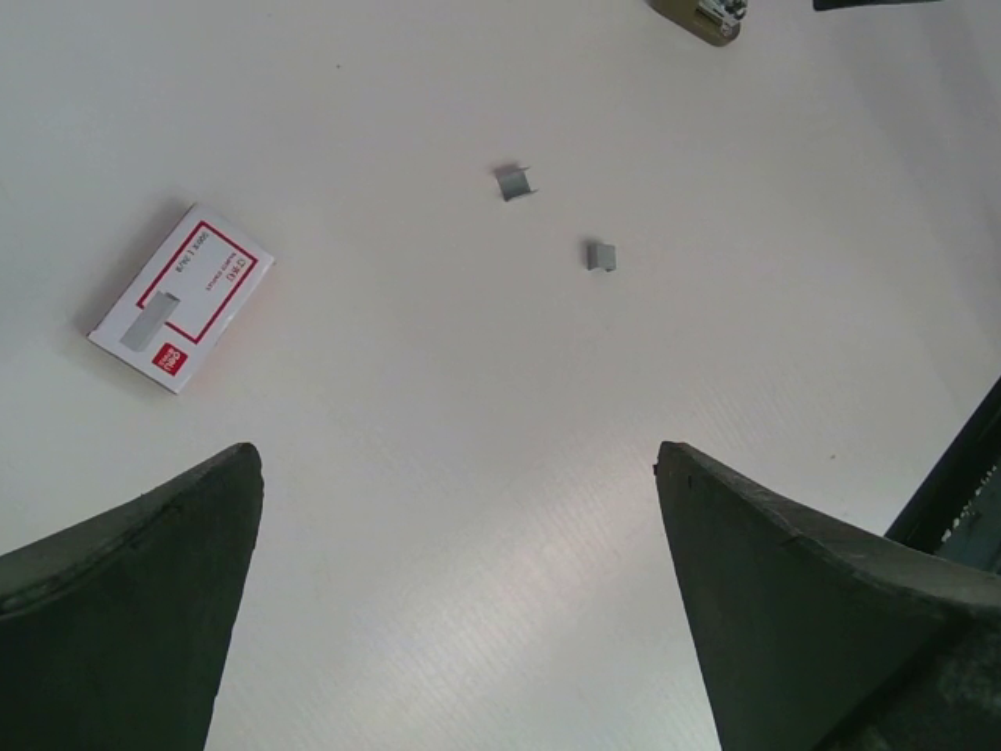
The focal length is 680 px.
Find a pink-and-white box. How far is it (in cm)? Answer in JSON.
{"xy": [171, 316], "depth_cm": 26.2}
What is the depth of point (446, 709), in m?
0.31
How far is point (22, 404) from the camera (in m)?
0.25
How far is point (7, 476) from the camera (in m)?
0.25
